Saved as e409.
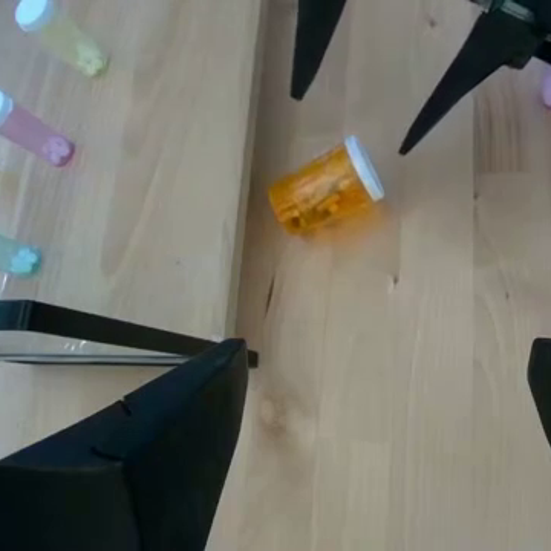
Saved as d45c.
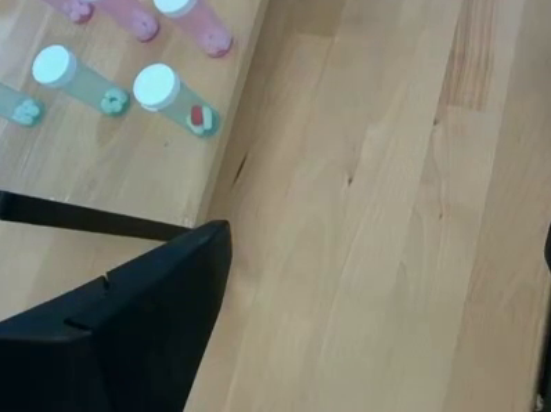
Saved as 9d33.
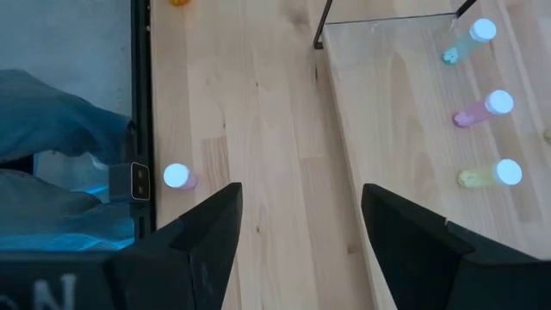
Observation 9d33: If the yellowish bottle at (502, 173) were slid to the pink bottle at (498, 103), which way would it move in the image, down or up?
up
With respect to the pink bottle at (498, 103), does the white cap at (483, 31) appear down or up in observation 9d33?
up
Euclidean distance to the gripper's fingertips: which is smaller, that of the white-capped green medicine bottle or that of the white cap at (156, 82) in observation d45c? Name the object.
white cap
